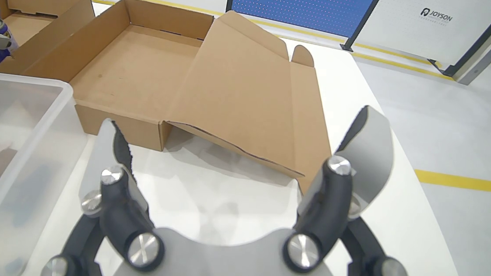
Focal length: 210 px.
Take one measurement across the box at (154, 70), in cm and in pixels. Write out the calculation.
Real size ≈ 48.3 cm
Opposite edges: (58, 44), (323, 116)
Size in pixels = √((323 - 58)² + (116 - 44)²) = 275 px
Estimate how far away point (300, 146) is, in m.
0.346
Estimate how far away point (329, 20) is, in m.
2.328
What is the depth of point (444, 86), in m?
2.222
